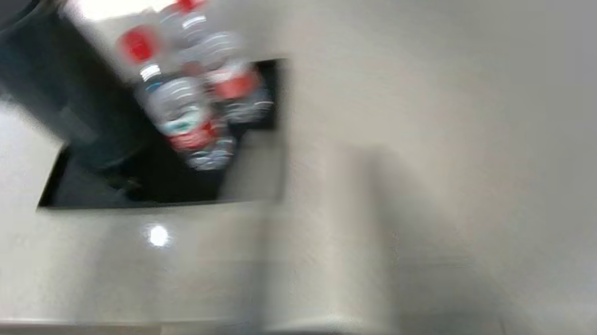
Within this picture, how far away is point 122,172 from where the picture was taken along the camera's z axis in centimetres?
52.9

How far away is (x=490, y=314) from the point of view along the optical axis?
37.8cm

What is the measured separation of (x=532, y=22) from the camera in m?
0.55

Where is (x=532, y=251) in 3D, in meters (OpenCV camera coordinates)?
(0.254, 0.092, 0.399)

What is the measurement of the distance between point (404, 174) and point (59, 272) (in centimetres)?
45.1

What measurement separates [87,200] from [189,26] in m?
0.28

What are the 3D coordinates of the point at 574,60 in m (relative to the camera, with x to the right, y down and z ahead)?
(0.372, -0.144, 0.507)

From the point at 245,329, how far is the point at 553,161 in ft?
1.36

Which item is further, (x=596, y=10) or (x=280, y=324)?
(x=596, y=10)

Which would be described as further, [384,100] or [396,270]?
[384,100]

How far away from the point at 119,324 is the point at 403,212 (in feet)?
1.22

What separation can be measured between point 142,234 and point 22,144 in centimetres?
26.8

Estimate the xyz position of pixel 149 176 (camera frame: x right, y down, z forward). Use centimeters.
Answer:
(-21.4, 1.4, 52.0)

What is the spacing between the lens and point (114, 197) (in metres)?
0.51

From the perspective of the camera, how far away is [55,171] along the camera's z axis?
53.7 cm

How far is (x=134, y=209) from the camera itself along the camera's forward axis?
500 millimetres

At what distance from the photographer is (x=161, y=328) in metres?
0.43

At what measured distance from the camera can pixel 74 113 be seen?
1.495 ft

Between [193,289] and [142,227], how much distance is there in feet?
0.38

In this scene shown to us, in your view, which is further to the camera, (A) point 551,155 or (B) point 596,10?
(B) point 596,10

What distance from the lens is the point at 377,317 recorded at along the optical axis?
396 mm
